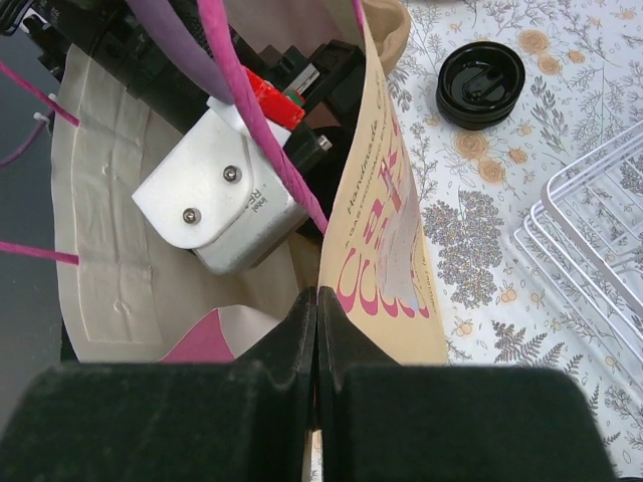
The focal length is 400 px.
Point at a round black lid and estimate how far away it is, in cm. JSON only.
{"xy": [480, 80], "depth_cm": 44.4}
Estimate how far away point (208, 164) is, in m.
0.124
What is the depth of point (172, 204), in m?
0.129
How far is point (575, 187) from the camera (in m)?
0.438
